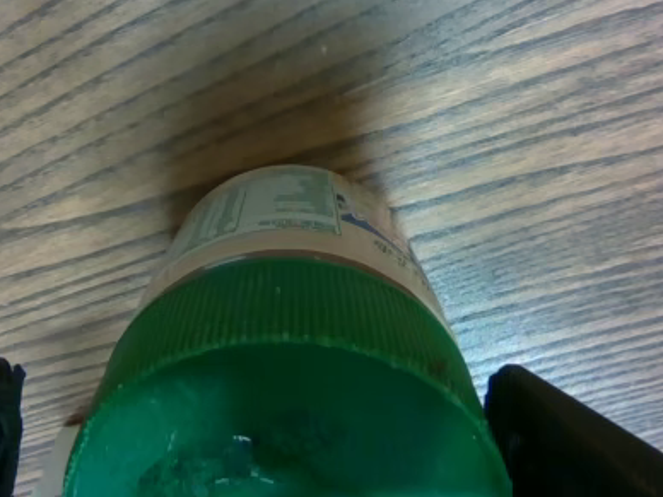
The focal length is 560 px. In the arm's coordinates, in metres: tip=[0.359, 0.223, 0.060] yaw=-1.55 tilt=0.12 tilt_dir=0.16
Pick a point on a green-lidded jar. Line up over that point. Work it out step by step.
Green-lidded jar: pixel (286, 390)
Where the gripper would land: (273, 240)
Offset right in the image ≈ 0.003 m
Offset up in the image ≈ 0.017 m, after correcting for the viewing angle (in raw pixels, the point is below the landing spot)
Image right, in the arm's axes = (cos(yaw), sin(yaw)) = (cos(-1.55), sin(-1.55)) = (0.021, -1.000)
Image up, in the arm's axes = (-sin(yaw), cos(yaw)) = (1.000, 0.021)
Move = offset right × image right + offset up × image up = 0.003 × (0.021, -1.000) + 0.017 × (1.000, 0.021) = (0.017, -0.003) m
Goal = tip + move = (0.359, 0.223) + (0.017, -0.003) = (0.376, 0.220) m
Distance to move = √(0.017² + (-0.003)²) = 0.017 m
Lined up before moving (within 0.02 m)? 0.017 < 0.02, so yes
